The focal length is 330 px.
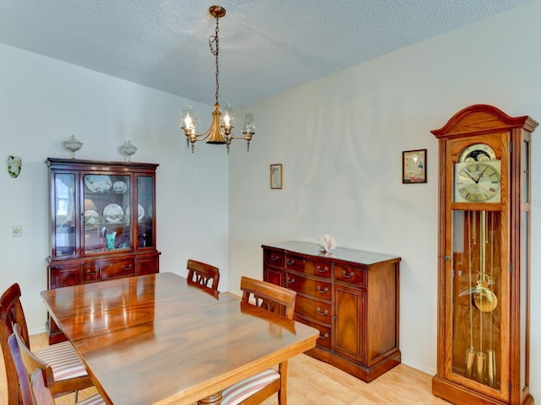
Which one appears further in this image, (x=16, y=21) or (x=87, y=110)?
(x=87, y=110)

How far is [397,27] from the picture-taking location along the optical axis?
2573mm

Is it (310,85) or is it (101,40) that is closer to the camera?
(101,40)

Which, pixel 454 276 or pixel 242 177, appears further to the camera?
pixel 242 177

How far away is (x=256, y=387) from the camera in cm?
168

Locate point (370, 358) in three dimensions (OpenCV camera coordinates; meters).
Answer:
(0.80, 1.25, 2.62)

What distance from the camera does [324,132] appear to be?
3.57 m

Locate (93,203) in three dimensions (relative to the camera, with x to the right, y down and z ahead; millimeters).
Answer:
(-1905, 15, 3471)

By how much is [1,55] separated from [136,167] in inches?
63.6

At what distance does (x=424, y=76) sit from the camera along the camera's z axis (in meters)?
2.79

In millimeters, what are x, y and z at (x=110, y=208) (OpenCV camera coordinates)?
(-1788, 68, 3591)

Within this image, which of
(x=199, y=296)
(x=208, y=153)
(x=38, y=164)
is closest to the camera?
(x=199, y=296)

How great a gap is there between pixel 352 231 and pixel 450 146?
1.26 meters

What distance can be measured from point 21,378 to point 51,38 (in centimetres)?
292

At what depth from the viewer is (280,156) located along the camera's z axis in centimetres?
412

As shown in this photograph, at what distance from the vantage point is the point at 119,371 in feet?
3.93

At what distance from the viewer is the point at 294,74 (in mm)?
3517

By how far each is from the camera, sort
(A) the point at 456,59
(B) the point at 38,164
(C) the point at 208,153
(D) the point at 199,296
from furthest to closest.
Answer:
(C) the point at 208,153 → (B) the point at 38,164 → (A) the point at 456,59 → (D) the point at 199,296

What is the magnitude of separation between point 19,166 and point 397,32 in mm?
3735

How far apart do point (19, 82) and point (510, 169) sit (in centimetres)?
431

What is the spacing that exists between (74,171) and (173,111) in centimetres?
155

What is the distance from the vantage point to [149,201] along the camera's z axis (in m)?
3.80

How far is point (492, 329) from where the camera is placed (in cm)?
222
